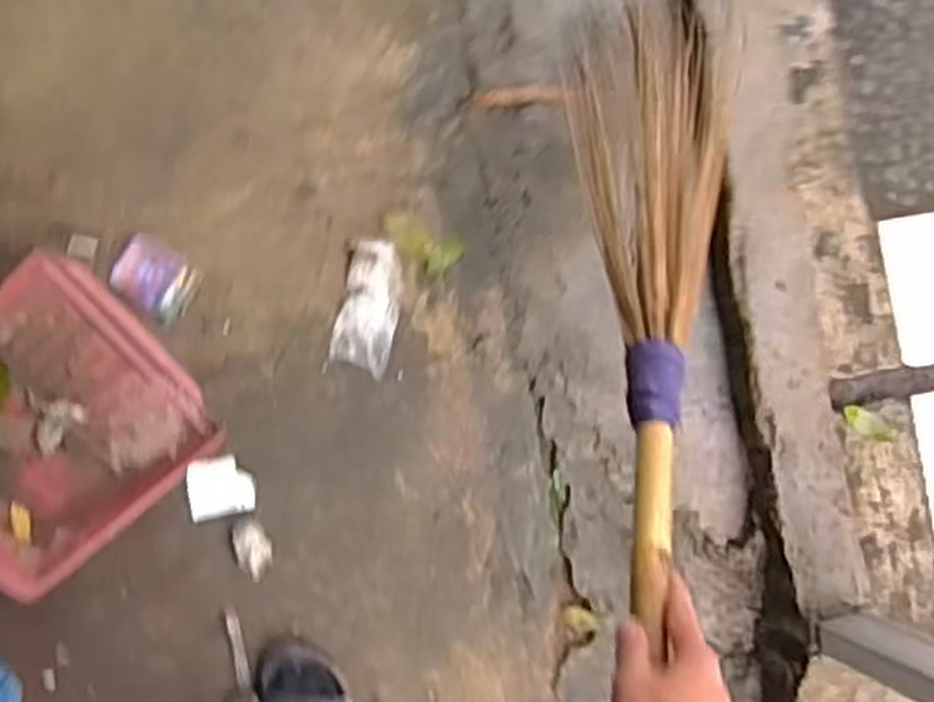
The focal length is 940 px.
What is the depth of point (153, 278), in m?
1.111
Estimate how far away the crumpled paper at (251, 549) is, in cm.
112.2
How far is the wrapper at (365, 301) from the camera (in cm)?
113.6
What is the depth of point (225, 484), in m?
1.117
